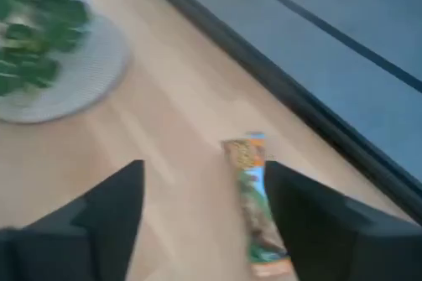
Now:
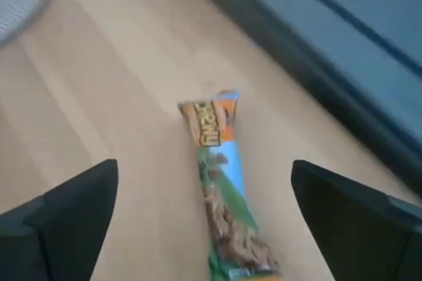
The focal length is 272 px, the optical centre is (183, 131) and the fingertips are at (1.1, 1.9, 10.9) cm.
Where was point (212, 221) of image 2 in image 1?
[249, 220]
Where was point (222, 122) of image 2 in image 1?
[255, 154]
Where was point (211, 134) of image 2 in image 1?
[248, 163]
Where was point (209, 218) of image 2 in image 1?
[246, 218]
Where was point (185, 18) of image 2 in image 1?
[221, 77]
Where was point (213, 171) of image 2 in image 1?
[249, 186]
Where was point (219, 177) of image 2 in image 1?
[253, 190]
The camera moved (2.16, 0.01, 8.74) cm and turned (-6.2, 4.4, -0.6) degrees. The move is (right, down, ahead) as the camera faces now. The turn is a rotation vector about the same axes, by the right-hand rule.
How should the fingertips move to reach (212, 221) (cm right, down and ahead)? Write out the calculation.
In image 1: (249, 220)
Lens distortion: small
Without the rotation = (249, 220) rotated by (6.2, -4.4, 0.6) degrees = (225, 188)
Parallax in y = 188 - 221 = -33 px
Pixels from centre = 188 - 131 = 57 px
Depth = (focal length * move down - pixels from centre * move ahead) / parallax = (272 * 0.01 - 57 * 8.74) / (-33) = (2.72 - 498.18) / (-33) = -495.46 / (-33) = 15.0 cm
Right of the camera = (x - centre x) * depth / focal length = (212 - 183) * 15.0 / 272 = 1.6 cm
Down from the camera = (y - centre y) * depth / focal length = (221 - 131) * 15.0 / 272 = 5.0 cm
From the fingertips = (right, down, depth) - fingertips = (1.6, 5.0, 15.0) - (1.1, 1.9, 10.9) = (0.5, 3.1, 4.1) cm
Would the fingertips close on that exact spot? no
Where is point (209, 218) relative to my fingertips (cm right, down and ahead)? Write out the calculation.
In image 1: (246, 218)
Lens distortion: small
Without the rotation = (246, 218) rotated by (6.2, -4.4, 0.6) degrees = (222, 186)
Parallax in y = 186 - 218 = -32 px
Pixels from centre = 186 - 131 = 55 px
Depth = (focal length * move down - pixels from centre * move ahead) / parallax = (272 * 0.01 - 55 * 8.74) / (-32) = (2.72 - 480.7) / (-32) = -477.98 / (-32) = 14.9 cm
Right of the camera = (x - centre x) * depth / focal length = (209 - 183) * 14.9 / 272 = 1.4 cm
Down from the camera = (y - centre y) * depth / focal length = (218 - 131) * 14.9 / 272 = 4.8 cm
From the fingertips = (right, down, depth) - fingertips = (1.4, 4.8, 14.9) - (1.1, 1.9, 10.9) = (0.3, 2.9, 4.0) cm
Would the fingertips close on that exact spot? no
